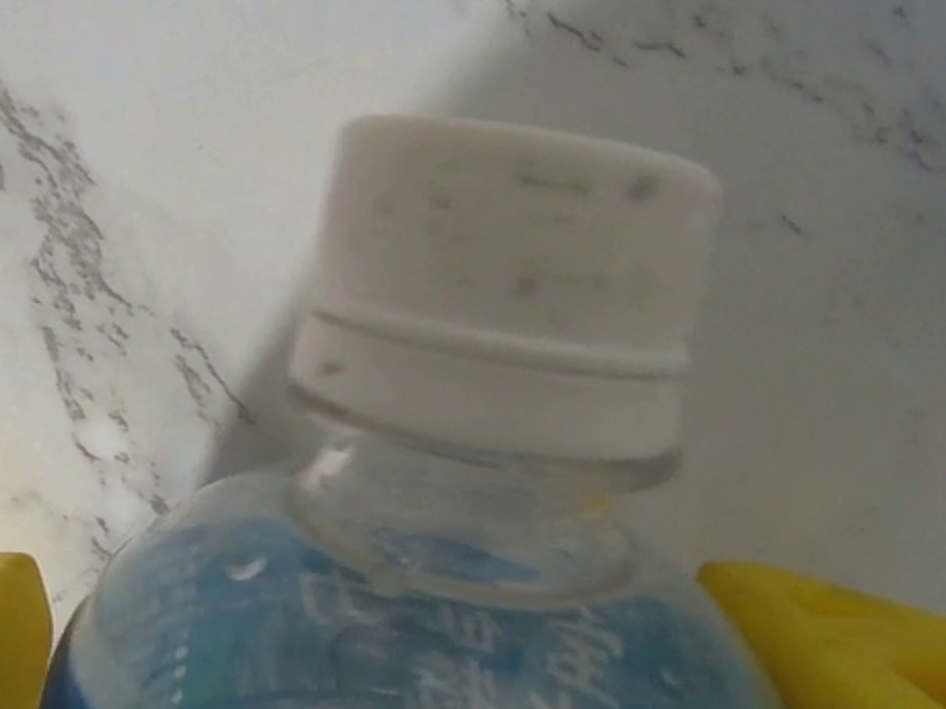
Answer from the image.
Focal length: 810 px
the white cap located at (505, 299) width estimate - 5 centimeters
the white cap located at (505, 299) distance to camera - 9 centimeters
